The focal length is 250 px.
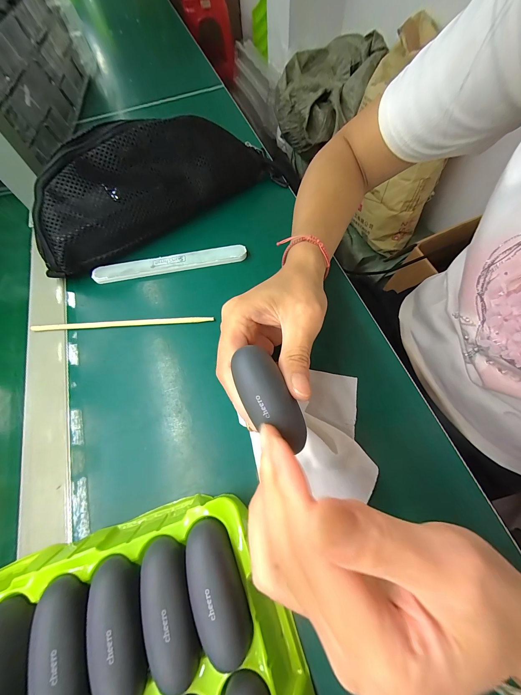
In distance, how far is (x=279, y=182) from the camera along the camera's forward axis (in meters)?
0.343

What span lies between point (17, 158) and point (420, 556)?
0.496 m

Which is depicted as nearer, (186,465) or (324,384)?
(186,465)

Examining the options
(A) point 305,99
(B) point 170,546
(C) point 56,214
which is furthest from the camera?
(A) point 305,99

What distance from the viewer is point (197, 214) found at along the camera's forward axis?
1.024 feet

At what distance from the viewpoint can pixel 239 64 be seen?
1.447 m

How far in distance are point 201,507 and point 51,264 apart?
0.286m

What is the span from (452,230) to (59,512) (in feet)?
3.038

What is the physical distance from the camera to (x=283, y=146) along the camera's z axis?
1154mm

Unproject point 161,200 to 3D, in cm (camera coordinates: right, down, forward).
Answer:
(-11.2, -16.7, 28.9)

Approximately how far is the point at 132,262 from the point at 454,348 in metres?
0.403

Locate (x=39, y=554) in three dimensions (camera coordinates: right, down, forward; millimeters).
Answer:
(-159, 149, 183)

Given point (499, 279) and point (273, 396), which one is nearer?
point (273, 396)

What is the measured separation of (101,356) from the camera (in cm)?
25.7

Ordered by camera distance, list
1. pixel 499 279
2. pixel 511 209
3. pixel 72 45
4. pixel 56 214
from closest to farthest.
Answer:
pixel 511 209
pixel 499 279
pixel 56 214
pixel 72 45

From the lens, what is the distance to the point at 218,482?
200 mm

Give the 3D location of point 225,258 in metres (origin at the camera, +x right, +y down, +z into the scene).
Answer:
(-0.040, -0.101, 0.290)

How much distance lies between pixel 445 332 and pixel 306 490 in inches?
12.91

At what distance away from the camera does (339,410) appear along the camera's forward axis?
219mm

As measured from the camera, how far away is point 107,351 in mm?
258

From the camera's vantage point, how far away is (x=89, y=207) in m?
0.260

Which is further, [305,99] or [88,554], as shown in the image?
[305,99]

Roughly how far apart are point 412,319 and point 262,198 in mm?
283
